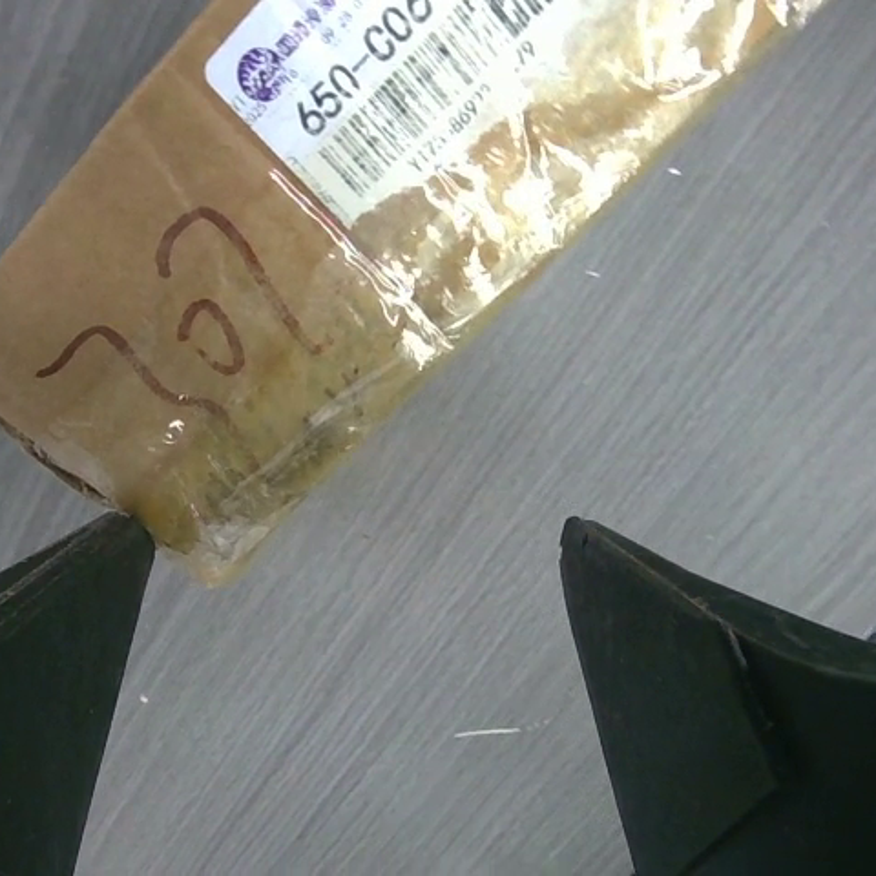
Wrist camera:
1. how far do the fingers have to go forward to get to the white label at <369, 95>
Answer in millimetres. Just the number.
39
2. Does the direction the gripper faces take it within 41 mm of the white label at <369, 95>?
No.
